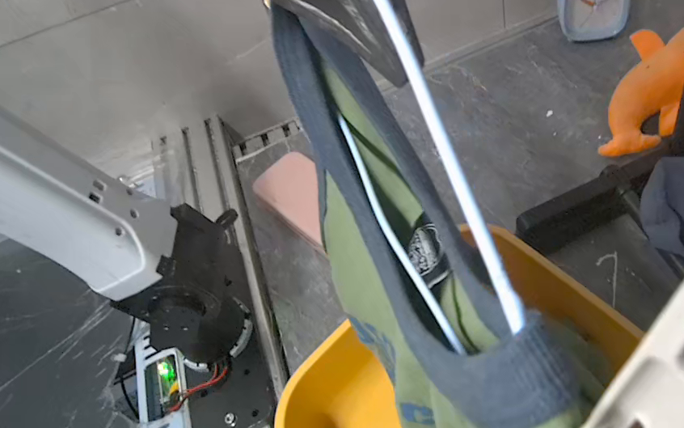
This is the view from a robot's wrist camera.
How far away from the viewer does the point at x=673, y=27 sit, in centimeters? A rough figure will do.
Seen from the camera, the point at x=673, y=27 lies at a depth of 65 centimeters.

The point at x=95, y=218 vs the point at x=530, y=86, which is nearer the lens?
The nearer to the camera, of the point at x=95, y=218 and the point at x=530, y=86, is the point at x=95, y=218.

whats closer to the camera the point at x=341, y=147 or the point at x=238, y=253
Looking at the point at x=341, y=147 and the point at x=238, y=253, what sits nearer the lens is the point at x=341, y=147.

Depth of the point at x=169, y=14 from the viewer, in centimeters? A rough figure will do.
As far as I can tell, the point at x=169, y=14 is 69 centimeters from the camera.

